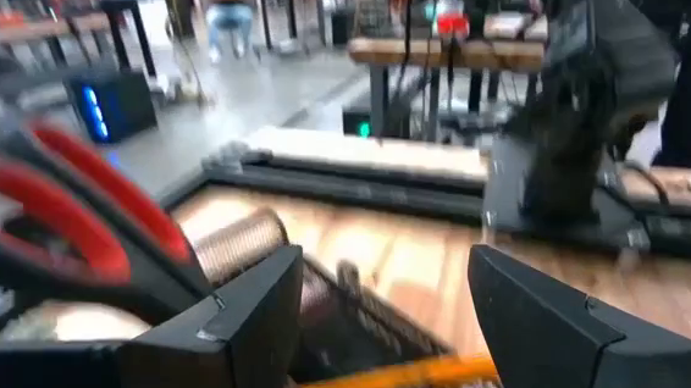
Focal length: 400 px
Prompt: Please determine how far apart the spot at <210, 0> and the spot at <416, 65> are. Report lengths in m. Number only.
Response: 4.56

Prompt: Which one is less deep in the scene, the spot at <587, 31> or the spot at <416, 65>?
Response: spot at <587, 31>

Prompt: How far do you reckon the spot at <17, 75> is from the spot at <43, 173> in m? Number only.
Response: 3.63

